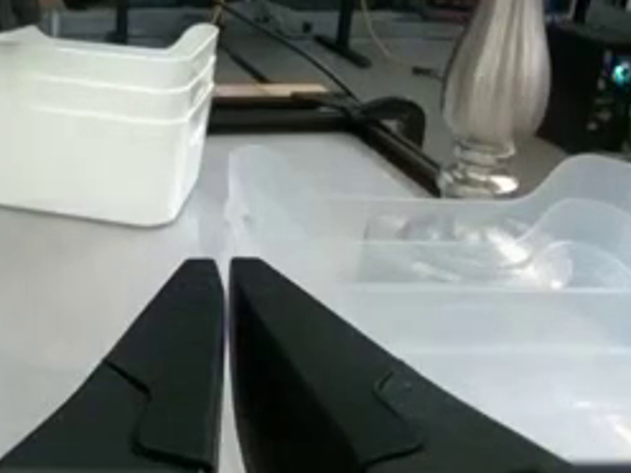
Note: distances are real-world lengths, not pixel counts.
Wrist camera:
how far the point at column 617, row 113 from the point at column 176, row 217
10.4 feet

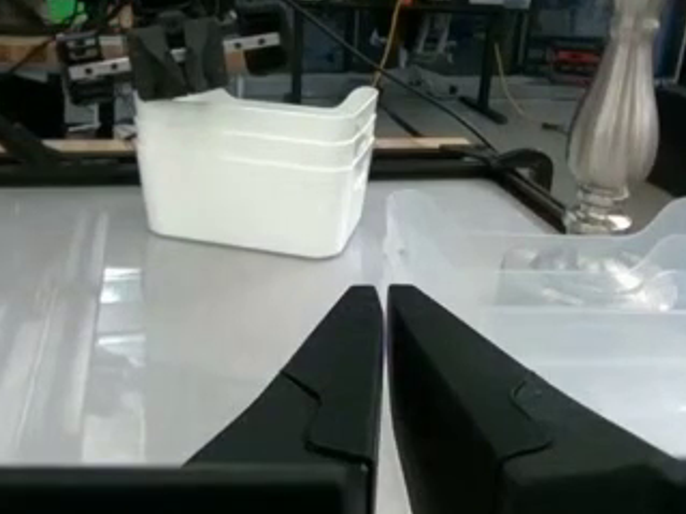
how far the point at column 330, row 121 from the point at column 166, row 377
0.8 feet

